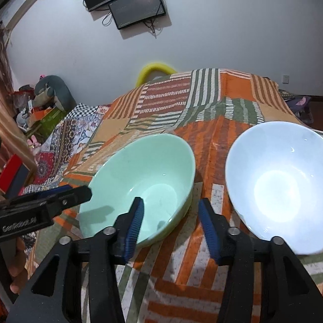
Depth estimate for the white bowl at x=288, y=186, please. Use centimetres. It's about 13.4 cm away.
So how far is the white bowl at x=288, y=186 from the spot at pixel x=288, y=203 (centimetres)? Estimated: 2.4 cm.
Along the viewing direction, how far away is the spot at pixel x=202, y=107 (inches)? It's roughly 15.3 in from the lens.
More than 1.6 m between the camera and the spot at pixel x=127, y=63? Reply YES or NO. NO.
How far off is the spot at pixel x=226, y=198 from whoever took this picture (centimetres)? It's roughly 15.0 cm from the lens.
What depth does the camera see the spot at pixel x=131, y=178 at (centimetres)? It's 20.9 cm away.
